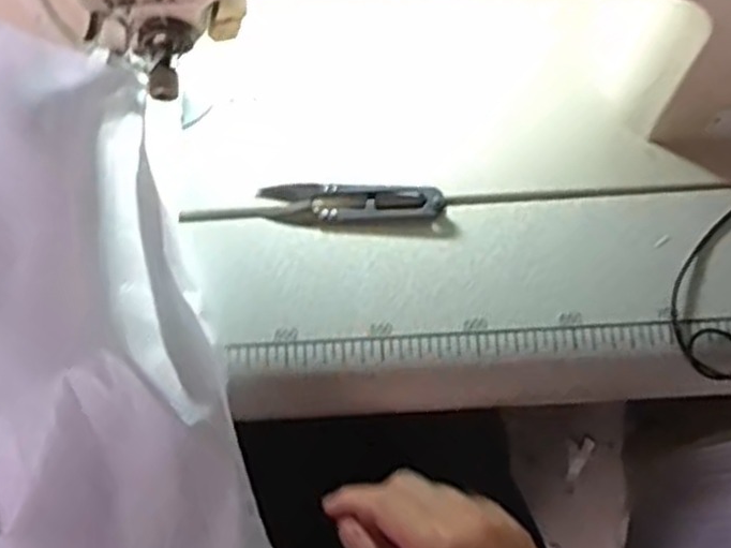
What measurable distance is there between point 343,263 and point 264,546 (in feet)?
0.504

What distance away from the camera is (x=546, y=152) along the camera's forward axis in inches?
18.95

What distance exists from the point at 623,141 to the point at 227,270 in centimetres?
23.9

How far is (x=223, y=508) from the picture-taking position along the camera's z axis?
431 mm

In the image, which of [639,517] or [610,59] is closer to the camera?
[610,59]

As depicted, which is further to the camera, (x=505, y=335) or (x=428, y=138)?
(x=428, y=138)

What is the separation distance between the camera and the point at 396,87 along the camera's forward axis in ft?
1.628

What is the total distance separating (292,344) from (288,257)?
4.8cm

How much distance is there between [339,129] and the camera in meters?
0.487

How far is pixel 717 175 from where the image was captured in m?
0.465

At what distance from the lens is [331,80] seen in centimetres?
49.2

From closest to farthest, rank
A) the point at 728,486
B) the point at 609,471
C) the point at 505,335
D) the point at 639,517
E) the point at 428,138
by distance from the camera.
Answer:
the point at 505,335, the point at 428,138, the point at 728,486, the point at 639,517, the point at 609,471

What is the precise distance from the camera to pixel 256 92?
483mm

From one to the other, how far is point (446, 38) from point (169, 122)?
177 millimetres

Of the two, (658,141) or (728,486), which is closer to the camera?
(658,141)

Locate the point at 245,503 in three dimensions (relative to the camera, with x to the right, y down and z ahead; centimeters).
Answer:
(-6.1, 11.6, 42.9)

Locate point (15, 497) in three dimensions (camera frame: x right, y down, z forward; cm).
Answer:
(-18.6, 11.7, 44.6)

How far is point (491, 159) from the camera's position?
0.484m

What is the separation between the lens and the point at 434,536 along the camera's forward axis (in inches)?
15.75

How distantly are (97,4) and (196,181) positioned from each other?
15.0cm

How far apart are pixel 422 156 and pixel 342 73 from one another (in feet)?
0.234

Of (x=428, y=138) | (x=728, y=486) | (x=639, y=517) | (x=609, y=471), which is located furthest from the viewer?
(x=609, y=471)

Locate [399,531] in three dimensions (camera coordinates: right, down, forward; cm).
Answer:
(1.6, 12.3, 40.8)
